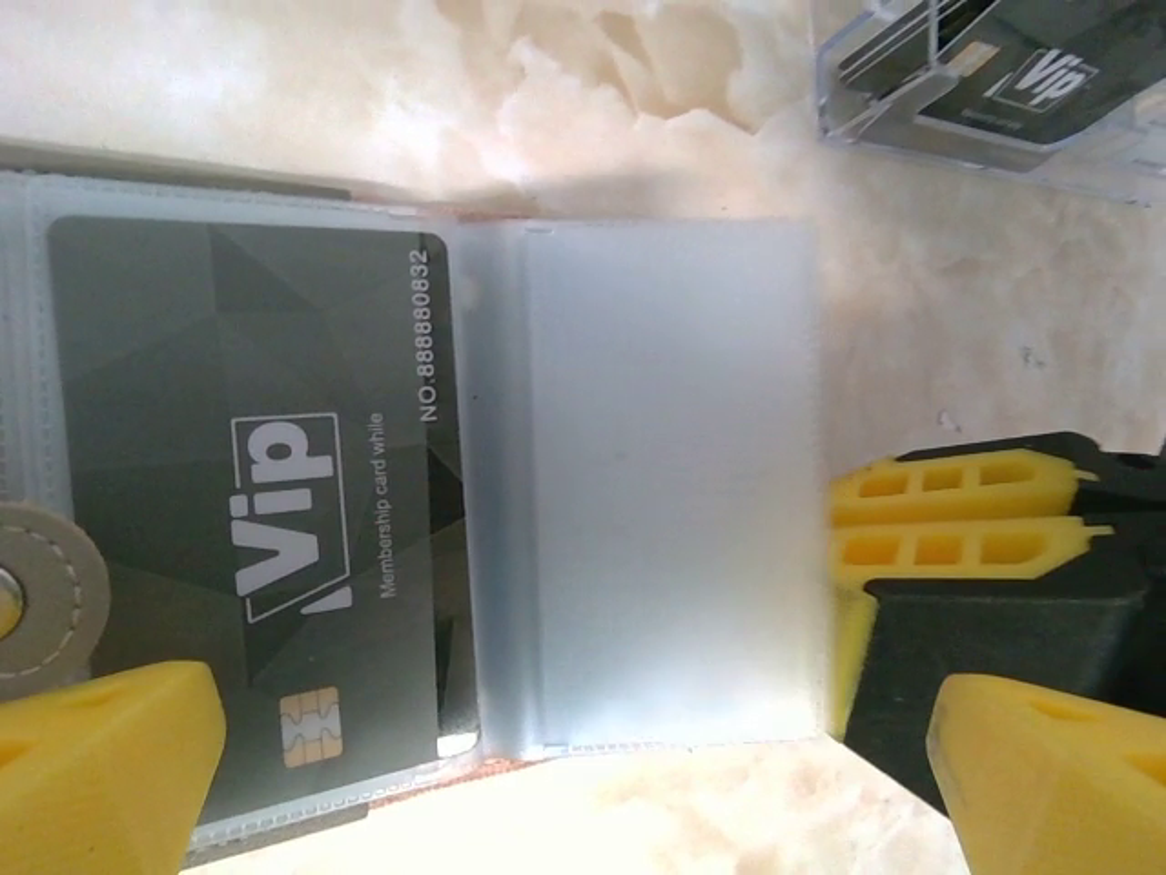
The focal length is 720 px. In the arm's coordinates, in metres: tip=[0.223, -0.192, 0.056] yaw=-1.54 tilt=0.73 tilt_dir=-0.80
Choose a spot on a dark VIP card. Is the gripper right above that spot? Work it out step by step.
Dark VIP card: pixel (255, 493)
Spot straight below the gripper: (468, 647)
Offset right in the image ≈ -0.033 m
Offset up in the image ≈ 0.027 m
Image right, in the arm's axes = (cos(yaw), sin(yaw)) = (cos(-1.54), sin(-1.54)) = (0.031, -1.000)
Image up, in the arm's axes = (-sin(yaw), cos(yaw)) = (1.000, 0.031)
Move = offset right × image right + offset up × image up = -0.033 × (0.031, -1.000) + 0.027 × (1.000, 0.031) = (0.026, 0.034) m
Target = tip + move = (0.223, -0.192) + (0.026, 0.034) = (0.249, -0.158) m
Distance to move = √(0.026² + 0.034²) = 0.043 m
Lined up (within 0.02 m)? 0.043 ≥ 0.02, so no
